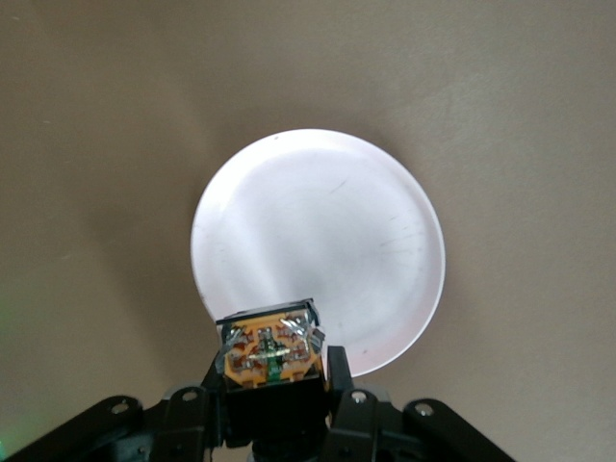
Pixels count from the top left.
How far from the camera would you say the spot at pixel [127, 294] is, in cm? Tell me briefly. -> The depth of the spot at pixel [127, 294] is 33.1 centimeters.
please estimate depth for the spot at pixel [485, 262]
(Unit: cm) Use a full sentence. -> From the viewpoint of this photo, the spot at pixel [485, 262] is 25.9 centimeters away.
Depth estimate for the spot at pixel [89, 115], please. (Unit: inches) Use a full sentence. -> In camera coordinates, the spot at pixel [89, 115] has a depth of 12.0 inches.
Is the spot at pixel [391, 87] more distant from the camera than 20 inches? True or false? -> false
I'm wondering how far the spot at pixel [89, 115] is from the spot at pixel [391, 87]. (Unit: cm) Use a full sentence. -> The distance of the spot at pixel [391, 87] from the spot at pixel [89, 115] is about 24.3 centimeters.
